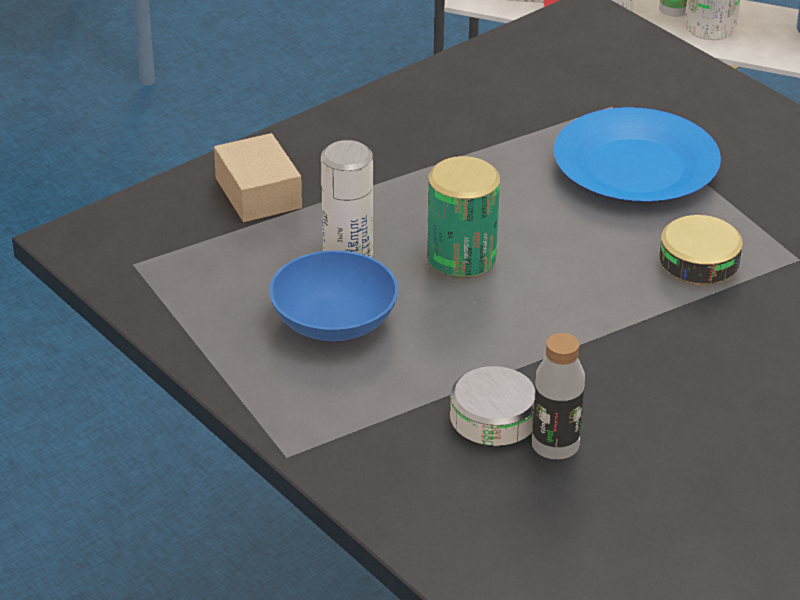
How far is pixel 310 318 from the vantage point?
2062 millimetres

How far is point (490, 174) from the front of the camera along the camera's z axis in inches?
81.95

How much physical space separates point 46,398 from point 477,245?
114.9 centimetres

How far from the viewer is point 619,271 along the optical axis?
2135 mm

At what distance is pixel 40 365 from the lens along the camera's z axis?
10.184 feet

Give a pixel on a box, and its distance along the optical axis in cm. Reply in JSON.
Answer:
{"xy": [258, 177], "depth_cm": 219.1}

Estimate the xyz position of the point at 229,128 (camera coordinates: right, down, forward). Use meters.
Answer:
(-0.307, -0.309, 3.628)

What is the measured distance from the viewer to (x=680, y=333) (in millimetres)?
2055

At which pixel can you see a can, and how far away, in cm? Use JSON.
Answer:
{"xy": [493, 406], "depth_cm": 191.1}

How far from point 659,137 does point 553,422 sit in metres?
0.561

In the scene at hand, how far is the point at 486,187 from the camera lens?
2.063 meters

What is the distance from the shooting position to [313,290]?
2090 mm

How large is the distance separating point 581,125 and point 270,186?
38.4 cm

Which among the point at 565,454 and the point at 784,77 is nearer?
the point at 565,454

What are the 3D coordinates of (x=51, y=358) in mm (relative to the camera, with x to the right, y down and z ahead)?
(-540, 91, 3118)

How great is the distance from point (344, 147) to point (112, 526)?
3.138 ft

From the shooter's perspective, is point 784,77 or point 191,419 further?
point 784,77

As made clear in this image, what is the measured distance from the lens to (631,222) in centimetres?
220.4

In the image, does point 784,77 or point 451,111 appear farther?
point 784,77
